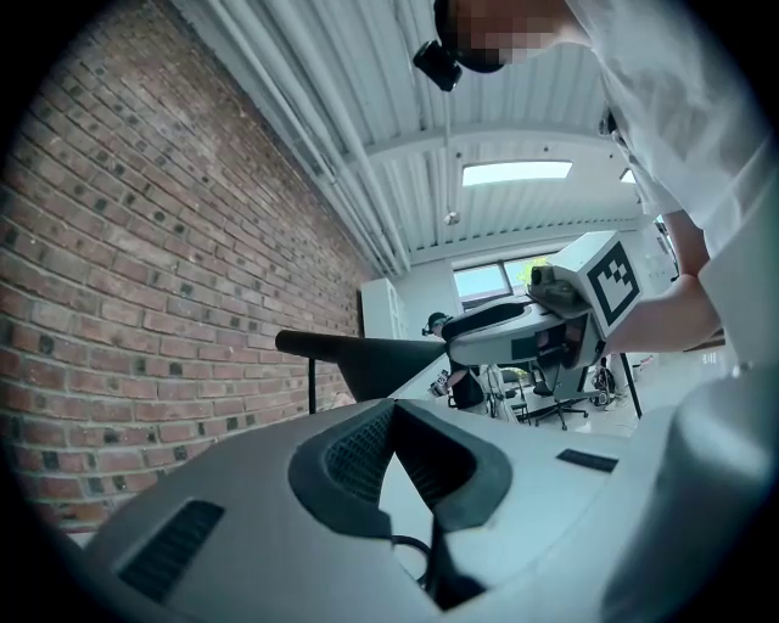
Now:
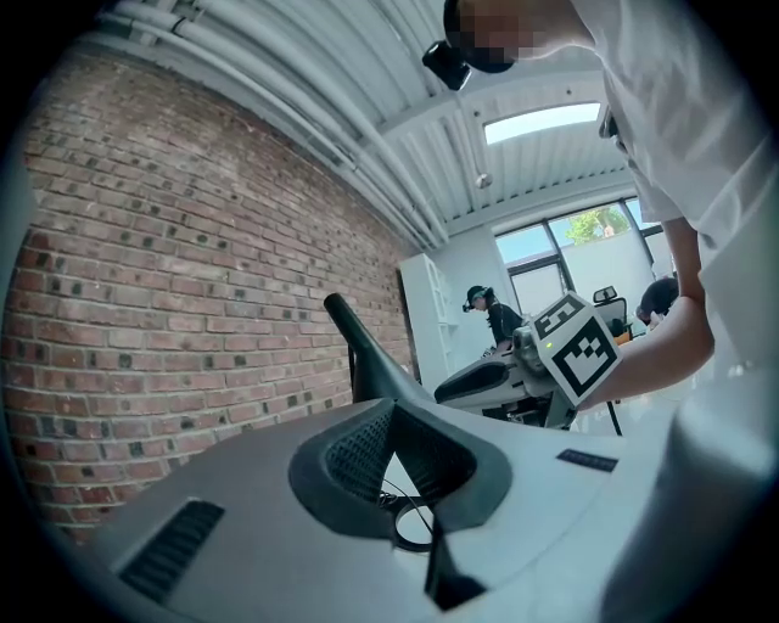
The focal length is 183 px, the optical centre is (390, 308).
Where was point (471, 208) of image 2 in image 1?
[435, 242]
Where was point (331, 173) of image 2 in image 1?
[309, 181]
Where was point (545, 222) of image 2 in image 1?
[501, 263]
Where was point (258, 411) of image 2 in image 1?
[193, 432]
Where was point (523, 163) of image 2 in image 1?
[491, 208]
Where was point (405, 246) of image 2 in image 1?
[368, 269]
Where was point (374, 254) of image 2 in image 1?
[337, 271]
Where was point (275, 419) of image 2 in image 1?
[212, 442]
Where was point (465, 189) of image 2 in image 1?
[433, 223]
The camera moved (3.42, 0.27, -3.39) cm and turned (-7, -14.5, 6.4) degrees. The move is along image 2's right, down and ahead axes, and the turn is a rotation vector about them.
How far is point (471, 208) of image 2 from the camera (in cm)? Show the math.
Same point in image 1: (435, 242)
Lens distortion: too large to triangulate
Depth ≈ 252.5 cm
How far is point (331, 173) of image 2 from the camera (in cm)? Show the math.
Same point in image 1: (309, 181)
Lens distortion: too large to triangulate
Depth ≈ 124.1 cm
